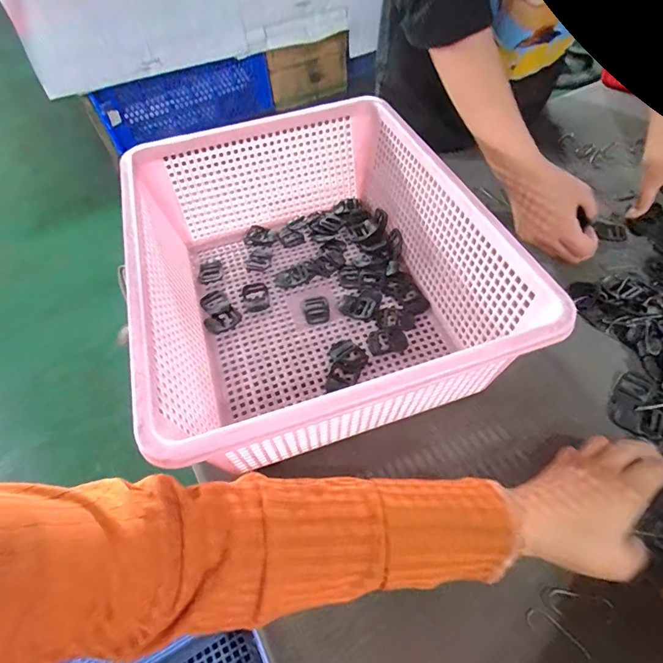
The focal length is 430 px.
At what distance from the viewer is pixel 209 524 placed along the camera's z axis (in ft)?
0.805

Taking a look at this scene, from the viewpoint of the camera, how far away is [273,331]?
468 mm

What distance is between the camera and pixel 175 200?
1.740ft

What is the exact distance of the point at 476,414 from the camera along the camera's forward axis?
1.290ft

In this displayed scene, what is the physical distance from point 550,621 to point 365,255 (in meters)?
0.390

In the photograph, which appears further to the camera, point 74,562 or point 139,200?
point 139,200

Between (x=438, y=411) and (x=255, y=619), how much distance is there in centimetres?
22.3

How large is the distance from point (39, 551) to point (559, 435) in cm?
38.1

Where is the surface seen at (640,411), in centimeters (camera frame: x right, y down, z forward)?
(27.3, 7.1, 37.6)

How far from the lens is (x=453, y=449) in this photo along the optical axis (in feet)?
1.218

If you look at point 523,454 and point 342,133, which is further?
point 342,133

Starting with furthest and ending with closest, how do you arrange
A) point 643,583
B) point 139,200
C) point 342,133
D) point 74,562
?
point 342,133 → point 139,200 → point 643,583 → point 74,562

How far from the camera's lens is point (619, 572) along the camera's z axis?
272 mm

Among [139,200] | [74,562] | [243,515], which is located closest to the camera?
[74,562]

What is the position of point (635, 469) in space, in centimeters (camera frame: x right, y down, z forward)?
(22.1, 10.0, 30.9)

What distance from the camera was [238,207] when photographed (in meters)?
0.565

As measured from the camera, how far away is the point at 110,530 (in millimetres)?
211

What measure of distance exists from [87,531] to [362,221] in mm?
455

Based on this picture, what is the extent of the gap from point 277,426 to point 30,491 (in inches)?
5.01

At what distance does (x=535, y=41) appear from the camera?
53.5 cm

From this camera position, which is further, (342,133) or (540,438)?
(342,133)

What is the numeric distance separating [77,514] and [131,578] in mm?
41

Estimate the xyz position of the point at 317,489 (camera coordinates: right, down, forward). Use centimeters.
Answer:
(-0.9, 10.0, 26.8)
